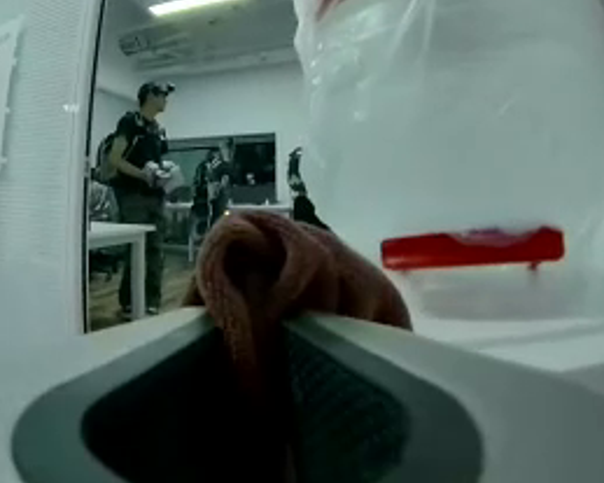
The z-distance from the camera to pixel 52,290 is 113.2 centimetres.
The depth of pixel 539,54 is 14.8 centimetres.
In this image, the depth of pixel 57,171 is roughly 107.0 centimetres.
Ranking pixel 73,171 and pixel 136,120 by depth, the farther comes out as pixel 136,120.
